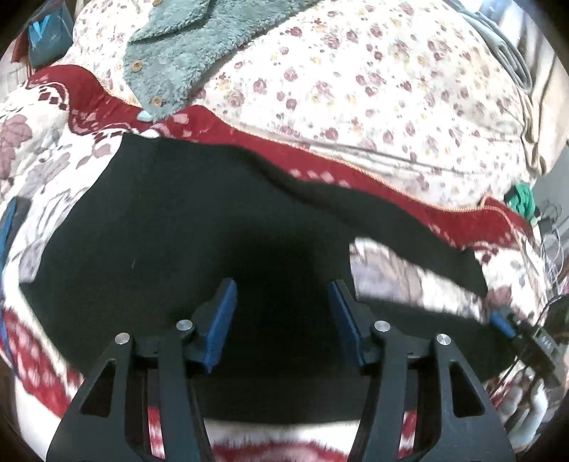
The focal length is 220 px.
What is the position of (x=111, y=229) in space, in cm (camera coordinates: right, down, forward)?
(-14.7, -0.3, 14.8)

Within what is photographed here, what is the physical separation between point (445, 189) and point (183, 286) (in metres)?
0.54

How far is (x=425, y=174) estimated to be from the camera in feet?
1.28

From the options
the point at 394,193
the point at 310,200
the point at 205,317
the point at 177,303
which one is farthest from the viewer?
the point at 394,193

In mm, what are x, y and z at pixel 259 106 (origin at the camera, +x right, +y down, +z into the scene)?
(-41, -228, 347)

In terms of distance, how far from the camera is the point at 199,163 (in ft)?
0.73

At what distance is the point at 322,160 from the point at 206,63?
0.28 metres

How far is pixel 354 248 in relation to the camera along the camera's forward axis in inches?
9.37

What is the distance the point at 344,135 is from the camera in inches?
14.34

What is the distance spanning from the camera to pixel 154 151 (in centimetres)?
20.8

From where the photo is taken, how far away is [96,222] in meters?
0.14

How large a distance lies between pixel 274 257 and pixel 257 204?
2.30 inches

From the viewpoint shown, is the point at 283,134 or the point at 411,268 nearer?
the point at 411,268

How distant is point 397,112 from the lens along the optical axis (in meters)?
0.35

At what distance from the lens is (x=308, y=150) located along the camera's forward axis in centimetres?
38.5

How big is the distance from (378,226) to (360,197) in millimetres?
42

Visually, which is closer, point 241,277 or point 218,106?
point 241,277
